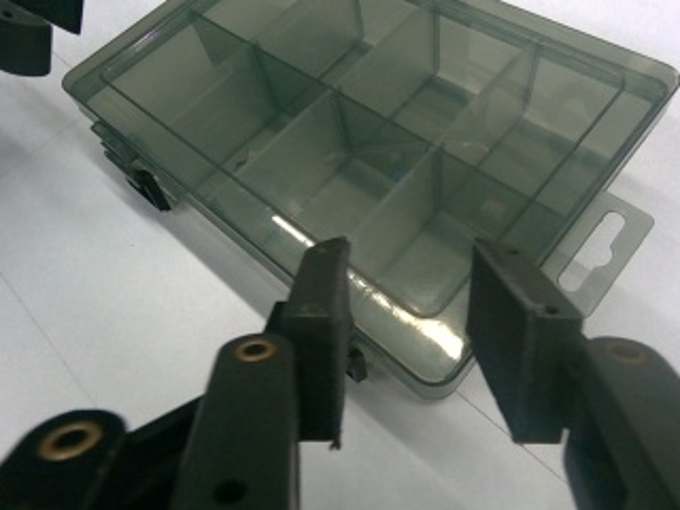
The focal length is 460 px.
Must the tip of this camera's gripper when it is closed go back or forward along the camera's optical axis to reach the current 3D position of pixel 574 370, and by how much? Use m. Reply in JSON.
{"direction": "back", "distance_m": 0.044}

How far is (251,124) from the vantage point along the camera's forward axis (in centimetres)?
22.5

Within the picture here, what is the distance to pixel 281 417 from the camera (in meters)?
0.056

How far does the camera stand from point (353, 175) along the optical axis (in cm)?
20.9

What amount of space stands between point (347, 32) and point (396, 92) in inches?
2.01

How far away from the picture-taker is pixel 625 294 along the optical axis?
0.536 feet

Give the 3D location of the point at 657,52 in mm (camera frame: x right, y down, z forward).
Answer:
(155, -99, 214)

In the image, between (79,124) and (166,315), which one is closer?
(166,315)

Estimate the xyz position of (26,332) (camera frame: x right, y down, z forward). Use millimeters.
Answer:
(-133, 33, 203)

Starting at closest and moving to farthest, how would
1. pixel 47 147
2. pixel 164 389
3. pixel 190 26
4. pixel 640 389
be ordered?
pixel 640 389
pixel 164 389
pixel 190 26
pixel 47 147

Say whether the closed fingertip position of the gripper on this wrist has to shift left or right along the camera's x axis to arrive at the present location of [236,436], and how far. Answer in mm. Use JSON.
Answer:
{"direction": "left", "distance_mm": 28}

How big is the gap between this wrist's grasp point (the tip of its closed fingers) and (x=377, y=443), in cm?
7.3

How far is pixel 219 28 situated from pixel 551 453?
0.218 metres

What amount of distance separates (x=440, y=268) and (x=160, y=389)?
0.117 metres

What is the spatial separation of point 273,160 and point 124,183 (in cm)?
9.8

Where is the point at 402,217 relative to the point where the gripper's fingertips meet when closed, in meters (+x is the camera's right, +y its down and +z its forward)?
(0.007, -0.020, 0.054)

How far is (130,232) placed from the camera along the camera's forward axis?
0.717 ft

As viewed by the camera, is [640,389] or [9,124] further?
[9,124]

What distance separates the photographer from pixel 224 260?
0.202 metres

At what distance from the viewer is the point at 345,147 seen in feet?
0.682

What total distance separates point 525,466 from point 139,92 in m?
0.204

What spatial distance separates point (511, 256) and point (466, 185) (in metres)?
0.084

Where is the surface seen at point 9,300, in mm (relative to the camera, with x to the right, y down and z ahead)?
(-146, 20, 213)

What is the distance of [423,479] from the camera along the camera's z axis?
0.487ft

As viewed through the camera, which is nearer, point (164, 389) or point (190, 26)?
point (164, 389)

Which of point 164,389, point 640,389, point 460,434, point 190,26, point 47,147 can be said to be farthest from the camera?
point 47,147

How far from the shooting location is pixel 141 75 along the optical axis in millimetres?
203
